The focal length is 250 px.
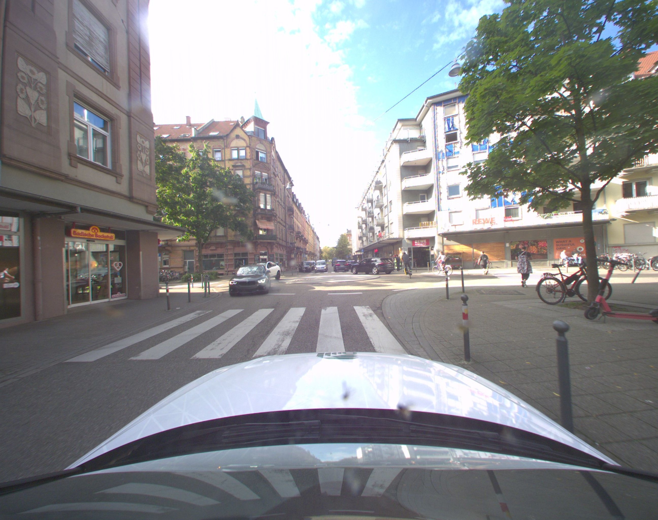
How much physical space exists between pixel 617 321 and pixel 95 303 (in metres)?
14.8

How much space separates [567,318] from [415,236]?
72.7 feet

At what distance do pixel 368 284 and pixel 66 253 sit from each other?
12.2 metres

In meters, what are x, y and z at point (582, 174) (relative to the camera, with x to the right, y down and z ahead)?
(5.76, -1.91, 5.69)

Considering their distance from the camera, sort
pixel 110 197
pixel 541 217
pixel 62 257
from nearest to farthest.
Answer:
1. pixel 62 257
2. pixel 110 197
3. pixel 541 217

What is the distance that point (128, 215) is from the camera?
32.9 feet

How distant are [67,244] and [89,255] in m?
1.51

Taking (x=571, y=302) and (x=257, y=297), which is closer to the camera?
(x=571, y=302)

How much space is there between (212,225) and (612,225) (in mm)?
37502

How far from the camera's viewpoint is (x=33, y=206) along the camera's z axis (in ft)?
20.3

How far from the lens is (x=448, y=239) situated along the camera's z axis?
82.0 ft

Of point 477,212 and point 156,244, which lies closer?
point 156,244

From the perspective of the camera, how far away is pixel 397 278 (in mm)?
16918

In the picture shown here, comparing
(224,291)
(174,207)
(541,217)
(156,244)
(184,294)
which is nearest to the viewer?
(156,244)

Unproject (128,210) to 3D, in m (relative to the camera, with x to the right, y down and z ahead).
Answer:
(-8.37, -1.93, 10.06)

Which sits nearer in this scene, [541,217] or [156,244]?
[156,244]

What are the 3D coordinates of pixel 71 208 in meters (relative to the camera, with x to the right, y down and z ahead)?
(-7.17, -1.35, 6.74)

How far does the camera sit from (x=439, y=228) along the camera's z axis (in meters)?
25.4

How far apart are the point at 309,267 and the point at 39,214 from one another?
3266cm

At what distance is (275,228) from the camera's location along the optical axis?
3624cm

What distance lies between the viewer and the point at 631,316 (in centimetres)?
459

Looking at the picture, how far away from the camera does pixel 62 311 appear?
730 cm

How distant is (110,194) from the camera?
9.20m
